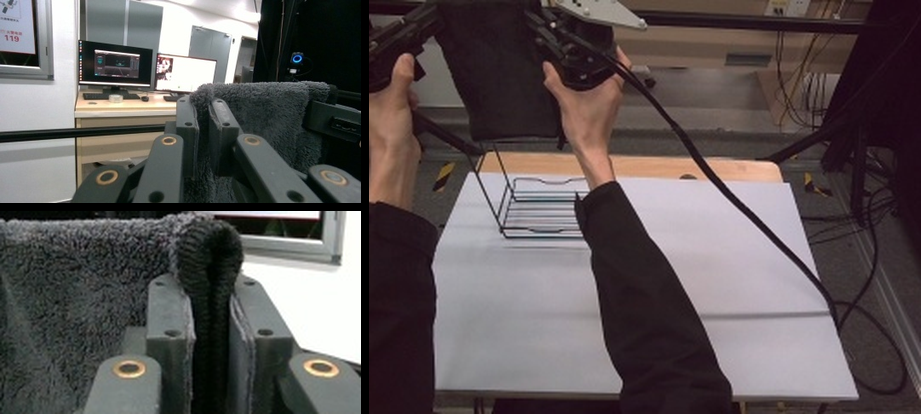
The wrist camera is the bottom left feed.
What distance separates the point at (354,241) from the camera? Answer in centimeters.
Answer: 120.7 centimeters
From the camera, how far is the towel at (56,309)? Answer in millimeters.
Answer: 163 millimeters
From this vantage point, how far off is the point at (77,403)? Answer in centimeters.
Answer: 16.2 centimeters
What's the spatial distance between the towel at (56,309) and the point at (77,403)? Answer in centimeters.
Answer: 4.0 centimeters
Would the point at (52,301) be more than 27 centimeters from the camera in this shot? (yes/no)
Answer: No
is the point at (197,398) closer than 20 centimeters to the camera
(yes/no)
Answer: Yes
